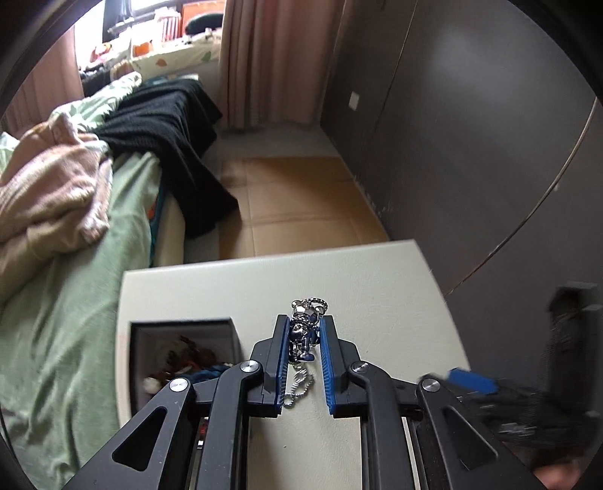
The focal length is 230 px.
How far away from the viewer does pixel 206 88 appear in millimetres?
981

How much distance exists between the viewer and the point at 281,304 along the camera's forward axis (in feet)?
0.85

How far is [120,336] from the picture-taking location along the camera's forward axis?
0.20 m

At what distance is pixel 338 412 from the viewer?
64 mm

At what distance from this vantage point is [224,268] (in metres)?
0.27

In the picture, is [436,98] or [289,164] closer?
[436,98]

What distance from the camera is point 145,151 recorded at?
40.5 cm

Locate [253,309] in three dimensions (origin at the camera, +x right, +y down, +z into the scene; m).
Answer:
(-0.056, 0.053, 0.249)

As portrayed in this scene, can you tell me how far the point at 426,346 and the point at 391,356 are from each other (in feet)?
0.17

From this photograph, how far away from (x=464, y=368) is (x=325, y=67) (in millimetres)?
1519

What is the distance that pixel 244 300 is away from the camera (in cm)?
25.3

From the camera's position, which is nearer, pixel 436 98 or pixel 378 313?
pixel 378 313

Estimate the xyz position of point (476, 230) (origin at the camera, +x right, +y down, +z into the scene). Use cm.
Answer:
(47.5, -8.5, 50.5)

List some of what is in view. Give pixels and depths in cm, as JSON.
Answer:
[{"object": "dark wall", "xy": [471, 132], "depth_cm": 43.7}, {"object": "white table", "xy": [377, 287], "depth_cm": 28.5}, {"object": "dark jewelry box", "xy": [181, 351], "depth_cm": 18.4}]

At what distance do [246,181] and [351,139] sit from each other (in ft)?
1.94

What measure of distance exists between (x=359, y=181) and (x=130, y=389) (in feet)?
3.85

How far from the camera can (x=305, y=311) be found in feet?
0.43

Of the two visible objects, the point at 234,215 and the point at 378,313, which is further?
the point at 234,215
